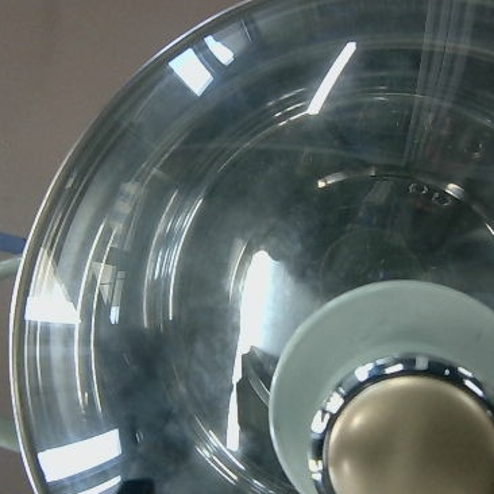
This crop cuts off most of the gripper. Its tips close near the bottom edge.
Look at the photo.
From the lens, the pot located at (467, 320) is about 15 cm away.
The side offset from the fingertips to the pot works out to 3 cm right.
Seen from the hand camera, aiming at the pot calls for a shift up.
